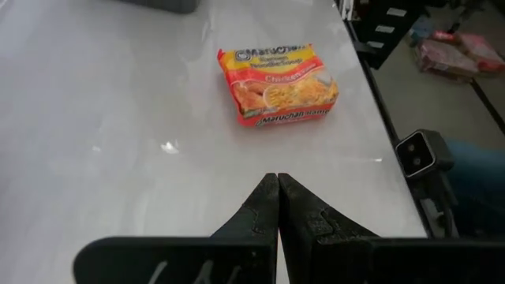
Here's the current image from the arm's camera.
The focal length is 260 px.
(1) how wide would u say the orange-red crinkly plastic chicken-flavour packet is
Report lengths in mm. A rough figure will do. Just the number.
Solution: 126
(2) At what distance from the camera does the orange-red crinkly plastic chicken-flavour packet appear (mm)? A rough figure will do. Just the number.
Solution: 301
